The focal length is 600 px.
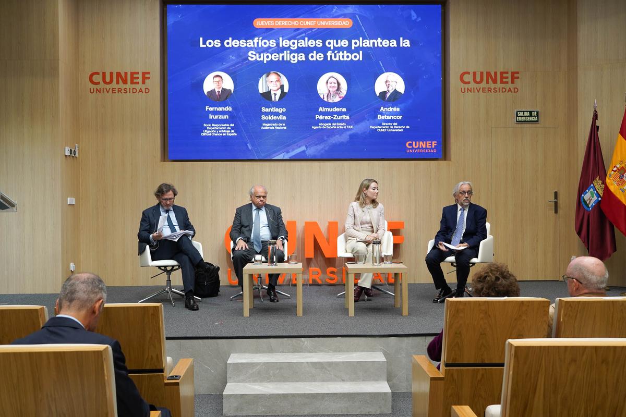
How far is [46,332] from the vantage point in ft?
6.39

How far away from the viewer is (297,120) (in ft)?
24.5

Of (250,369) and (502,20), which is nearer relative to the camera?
(250,369)

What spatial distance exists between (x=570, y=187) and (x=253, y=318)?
4.48m

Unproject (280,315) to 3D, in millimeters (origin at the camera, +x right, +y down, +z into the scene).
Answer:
(-296, 984, 5496)

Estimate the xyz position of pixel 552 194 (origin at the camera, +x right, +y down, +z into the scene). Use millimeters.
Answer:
(3018, -181, 7504)

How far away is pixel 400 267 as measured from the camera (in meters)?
5.42

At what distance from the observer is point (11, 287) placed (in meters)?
6.86

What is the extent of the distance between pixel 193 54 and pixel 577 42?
470cm

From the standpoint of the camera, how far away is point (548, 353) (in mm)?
1586

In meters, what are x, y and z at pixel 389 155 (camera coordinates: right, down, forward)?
(0.97, -0.67, 7.50)

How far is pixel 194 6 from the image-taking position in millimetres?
7441

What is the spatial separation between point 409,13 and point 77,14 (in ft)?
13.5

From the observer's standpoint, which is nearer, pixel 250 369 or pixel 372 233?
pixel 250 369

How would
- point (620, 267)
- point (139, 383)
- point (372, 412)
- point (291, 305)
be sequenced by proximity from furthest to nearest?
point (620, 267)
point (291, 305)
point (372, 412)
point (139, 383)

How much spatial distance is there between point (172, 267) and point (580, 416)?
518cm

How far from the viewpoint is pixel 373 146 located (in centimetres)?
749

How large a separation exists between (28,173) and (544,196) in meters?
6.23

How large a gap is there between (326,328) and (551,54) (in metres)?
4.93

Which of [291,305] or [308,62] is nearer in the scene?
[291,305]

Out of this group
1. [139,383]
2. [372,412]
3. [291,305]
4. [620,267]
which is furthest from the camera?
[620,267]

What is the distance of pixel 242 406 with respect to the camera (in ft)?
13.1

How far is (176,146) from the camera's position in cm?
742
